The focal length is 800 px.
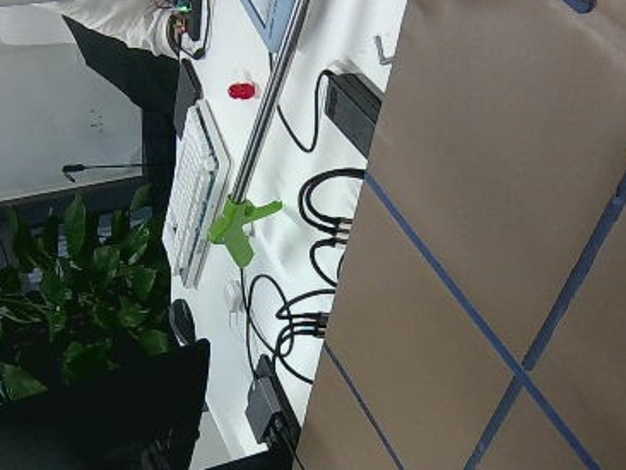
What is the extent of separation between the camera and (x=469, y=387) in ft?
2.11

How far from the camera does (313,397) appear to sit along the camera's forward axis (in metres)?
0.94

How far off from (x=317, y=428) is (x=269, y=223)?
1.074ft

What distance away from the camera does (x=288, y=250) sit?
111.2 cm

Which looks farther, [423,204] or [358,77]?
[358,77]

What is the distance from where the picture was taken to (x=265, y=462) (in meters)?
1.24

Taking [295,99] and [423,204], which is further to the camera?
[295,99]

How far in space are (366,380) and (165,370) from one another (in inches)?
14.27

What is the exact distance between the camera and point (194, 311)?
1.62 meters

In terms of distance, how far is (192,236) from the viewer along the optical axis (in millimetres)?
1425

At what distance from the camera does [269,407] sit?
4.122 feet

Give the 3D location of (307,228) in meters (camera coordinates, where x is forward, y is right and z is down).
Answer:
(1.043, -0.008, -0.009)

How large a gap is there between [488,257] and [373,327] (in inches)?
8.26

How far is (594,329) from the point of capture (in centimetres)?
50.2

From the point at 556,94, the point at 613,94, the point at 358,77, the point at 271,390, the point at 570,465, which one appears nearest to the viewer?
the point at 613,94

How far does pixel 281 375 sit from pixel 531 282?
2.387 ft

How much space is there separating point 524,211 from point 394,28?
0.981 ft

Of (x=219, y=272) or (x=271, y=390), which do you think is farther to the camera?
(x=219, y=272)

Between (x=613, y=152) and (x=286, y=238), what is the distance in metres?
0.68

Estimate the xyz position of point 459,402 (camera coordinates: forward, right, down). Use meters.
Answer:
(0.661, 0.122, 0.140)

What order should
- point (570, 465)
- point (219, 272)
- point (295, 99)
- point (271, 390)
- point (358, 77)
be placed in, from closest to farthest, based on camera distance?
point (570, 465)
point (358, 77)
point (295, 99)
point (271, 390)
point (219, 272)

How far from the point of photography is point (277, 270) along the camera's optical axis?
116.9 centimetres

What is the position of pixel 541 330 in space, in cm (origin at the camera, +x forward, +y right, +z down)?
(54.9, 15.7, 6.6)
